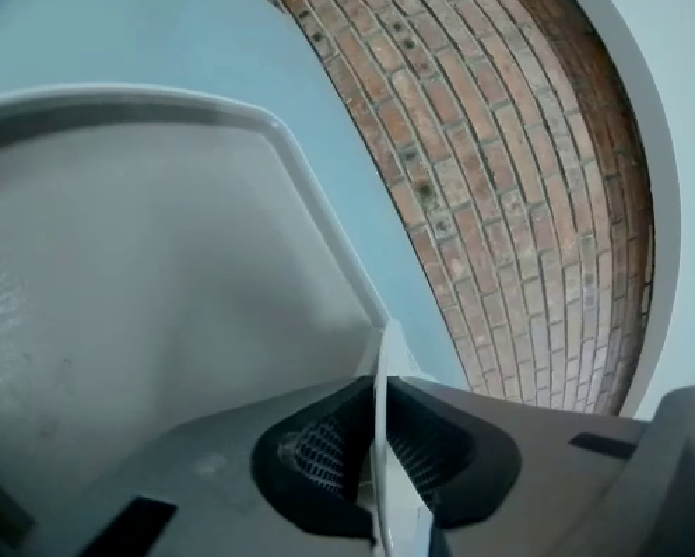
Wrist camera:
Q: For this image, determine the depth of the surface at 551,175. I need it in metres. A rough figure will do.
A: approximately 0.32m
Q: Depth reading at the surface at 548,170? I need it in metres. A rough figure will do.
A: approximately 0.32m
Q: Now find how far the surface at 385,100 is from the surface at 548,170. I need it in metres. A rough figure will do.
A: approximately 0.42m
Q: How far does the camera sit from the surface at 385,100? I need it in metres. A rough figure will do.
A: approximately 0.40m
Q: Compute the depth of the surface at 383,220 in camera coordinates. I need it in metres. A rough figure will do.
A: approximately 0.38m
